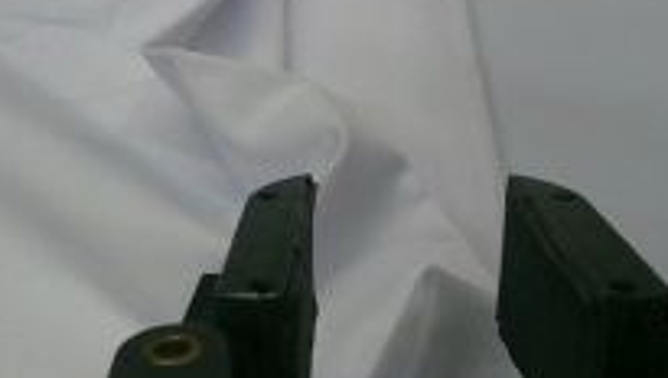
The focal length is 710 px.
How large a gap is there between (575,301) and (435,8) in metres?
0.14

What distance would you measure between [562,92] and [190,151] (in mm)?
96

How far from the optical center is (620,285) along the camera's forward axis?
0.236 ft

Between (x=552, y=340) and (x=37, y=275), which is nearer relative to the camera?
(x=552, y=340)

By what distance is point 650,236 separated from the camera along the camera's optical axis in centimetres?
15.6

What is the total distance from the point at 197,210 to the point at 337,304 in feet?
0.15

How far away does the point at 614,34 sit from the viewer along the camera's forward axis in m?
0.19

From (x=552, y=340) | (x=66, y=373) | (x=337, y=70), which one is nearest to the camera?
(x=552, y=340)

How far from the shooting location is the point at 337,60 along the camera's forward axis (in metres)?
0.20

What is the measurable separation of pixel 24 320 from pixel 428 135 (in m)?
0.10

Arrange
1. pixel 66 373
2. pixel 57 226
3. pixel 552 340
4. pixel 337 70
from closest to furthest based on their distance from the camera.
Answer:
pixel 552 340, pixel 66 373, pixel 57 226, pixel 337 70

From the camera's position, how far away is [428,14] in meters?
0.20

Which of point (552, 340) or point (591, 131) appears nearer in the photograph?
point (552, 340)

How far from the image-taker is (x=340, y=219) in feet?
0.50

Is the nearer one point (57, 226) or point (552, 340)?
point (552, 340)

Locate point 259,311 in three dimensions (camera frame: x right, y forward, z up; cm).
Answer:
(-0.8, 7.2, -1.2)

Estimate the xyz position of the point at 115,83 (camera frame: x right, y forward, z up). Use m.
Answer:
(-0.061, 0.198, 0.029)

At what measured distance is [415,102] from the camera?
0.18 meters

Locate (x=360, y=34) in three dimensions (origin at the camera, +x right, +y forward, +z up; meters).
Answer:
(0.007, 0.200, 0.044)

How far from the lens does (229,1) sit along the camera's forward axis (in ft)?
0.70

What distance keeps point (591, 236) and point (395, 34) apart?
12.7 centimetres

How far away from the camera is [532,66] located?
7.36 inches
